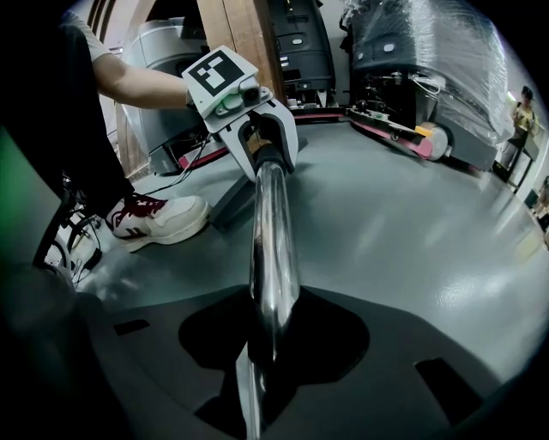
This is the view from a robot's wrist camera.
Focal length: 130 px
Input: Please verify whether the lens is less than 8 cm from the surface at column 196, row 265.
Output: nope
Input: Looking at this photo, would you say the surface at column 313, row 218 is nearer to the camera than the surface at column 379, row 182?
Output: yep
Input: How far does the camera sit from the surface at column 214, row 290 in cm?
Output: 14.9 cm
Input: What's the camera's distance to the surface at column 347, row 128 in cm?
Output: 58.1 cm
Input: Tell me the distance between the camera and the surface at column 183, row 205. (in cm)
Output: 20.9 cm
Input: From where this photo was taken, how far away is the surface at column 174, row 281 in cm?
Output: 16.4 cm
